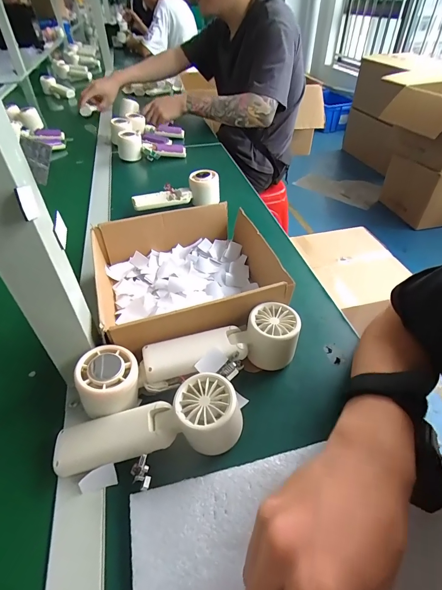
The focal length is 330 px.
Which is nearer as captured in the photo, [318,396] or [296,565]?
[296,565]

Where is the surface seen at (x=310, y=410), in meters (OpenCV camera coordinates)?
(0.091, 0.117, 0.330)

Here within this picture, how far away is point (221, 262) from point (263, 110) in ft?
2.175

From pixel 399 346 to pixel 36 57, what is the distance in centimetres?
279.6

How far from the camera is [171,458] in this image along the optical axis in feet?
0.946

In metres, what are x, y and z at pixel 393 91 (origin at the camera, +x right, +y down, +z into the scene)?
(1.186, -1.400, 2.249)

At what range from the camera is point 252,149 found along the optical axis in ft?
3.894

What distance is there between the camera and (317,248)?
121.4 centimetres

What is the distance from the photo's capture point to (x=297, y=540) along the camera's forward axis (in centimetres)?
16.2

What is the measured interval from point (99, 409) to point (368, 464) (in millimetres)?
229

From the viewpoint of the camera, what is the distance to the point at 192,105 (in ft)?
3.087

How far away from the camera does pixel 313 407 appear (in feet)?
1.091

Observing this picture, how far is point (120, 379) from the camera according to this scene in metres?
0.300

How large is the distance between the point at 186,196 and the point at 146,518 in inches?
20.00

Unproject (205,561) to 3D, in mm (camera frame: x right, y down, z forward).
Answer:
(-11, 194, 238)

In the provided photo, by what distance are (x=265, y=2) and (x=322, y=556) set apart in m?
1.242

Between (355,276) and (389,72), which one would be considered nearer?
(355,276)

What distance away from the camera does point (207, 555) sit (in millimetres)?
240

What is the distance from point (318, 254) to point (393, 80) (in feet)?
5.351

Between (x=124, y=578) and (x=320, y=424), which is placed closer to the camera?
(x=124, y=578)

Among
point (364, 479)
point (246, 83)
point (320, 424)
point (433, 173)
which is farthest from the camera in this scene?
point (433, 173)

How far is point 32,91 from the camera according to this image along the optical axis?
171.7cm

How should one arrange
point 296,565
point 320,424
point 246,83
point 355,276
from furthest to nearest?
point 355,276
point 246,83
point 320,424
point 296,565
